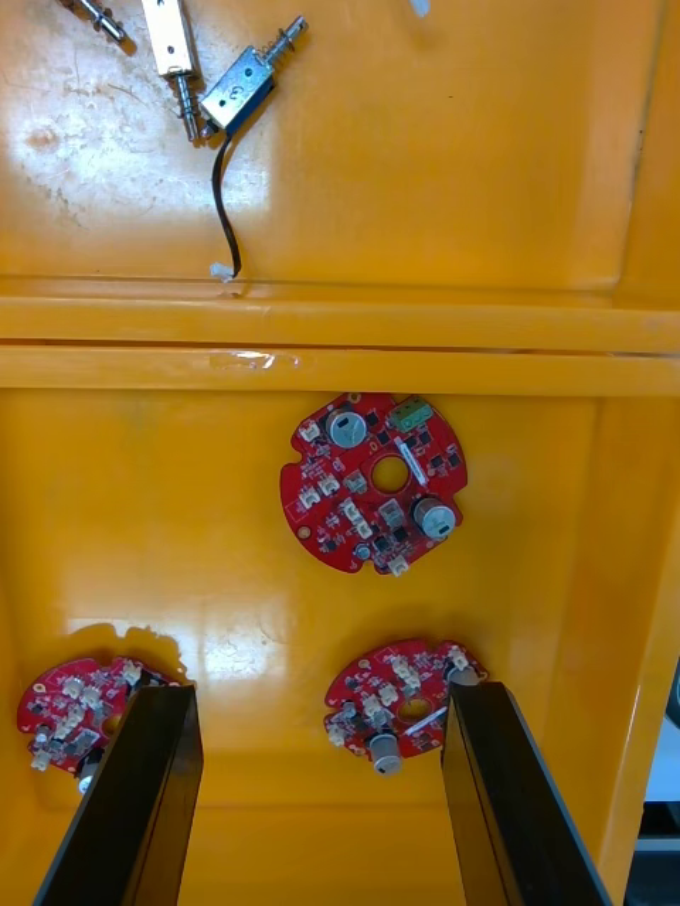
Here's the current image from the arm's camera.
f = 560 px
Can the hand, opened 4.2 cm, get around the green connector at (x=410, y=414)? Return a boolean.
True

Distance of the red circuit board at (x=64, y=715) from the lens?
29.7 cm.

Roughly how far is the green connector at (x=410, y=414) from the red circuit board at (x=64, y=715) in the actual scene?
24.4 cm.

